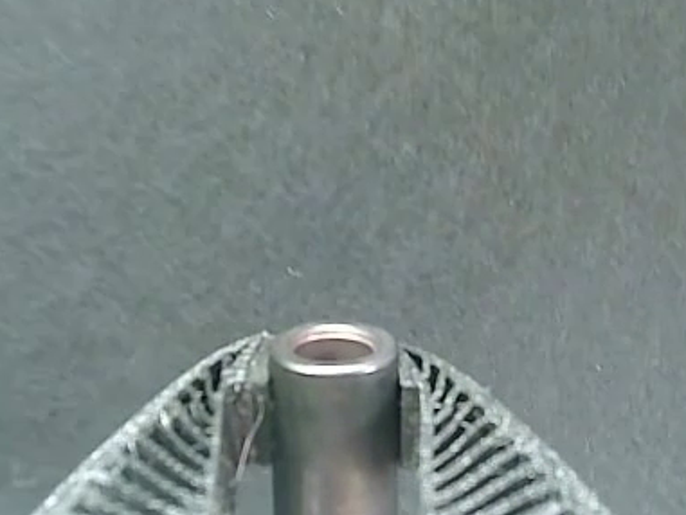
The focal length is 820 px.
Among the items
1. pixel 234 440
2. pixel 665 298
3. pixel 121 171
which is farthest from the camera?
pixel 665 298

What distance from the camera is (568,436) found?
0.217 m

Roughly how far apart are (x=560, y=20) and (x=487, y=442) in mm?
191

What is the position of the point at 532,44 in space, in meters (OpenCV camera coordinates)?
(0.059, -0.067, 0.252)

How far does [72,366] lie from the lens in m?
0.178

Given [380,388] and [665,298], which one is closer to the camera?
[380,388]

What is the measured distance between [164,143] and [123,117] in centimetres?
1.1

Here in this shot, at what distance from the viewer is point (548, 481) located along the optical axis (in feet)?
0.318

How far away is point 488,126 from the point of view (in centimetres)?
23.7

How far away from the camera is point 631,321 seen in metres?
0.235

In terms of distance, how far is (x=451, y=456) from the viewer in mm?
103

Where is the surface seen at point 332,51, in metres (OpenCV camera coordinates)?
(-0.003, -0.057, 0.224)

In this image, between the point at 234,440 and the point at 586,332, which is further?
the point at 586,332

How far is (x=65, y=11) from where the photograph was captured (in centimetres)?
20.0

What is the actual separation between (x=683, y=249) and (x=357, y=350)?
0.159 metres

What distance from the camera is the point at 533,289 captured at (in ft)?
0.743

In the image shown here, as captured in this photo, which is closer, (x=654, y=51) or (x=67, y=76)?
(x=67, y=76)

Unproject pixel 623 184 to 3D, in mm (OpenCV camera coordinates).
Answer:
(86, -22, 249)

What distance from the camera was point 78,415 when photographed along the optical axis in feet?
0.578

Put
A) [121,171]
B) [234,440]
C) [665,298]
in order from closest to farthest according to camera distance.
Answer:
1. [234,440]
2. [121,171]
3. [665,298]

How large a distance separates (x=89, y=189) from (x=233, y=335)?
1.87 inches

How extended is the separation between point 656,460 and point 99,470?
173 millimetres

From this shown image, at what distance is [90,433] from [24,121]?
7.2 cm
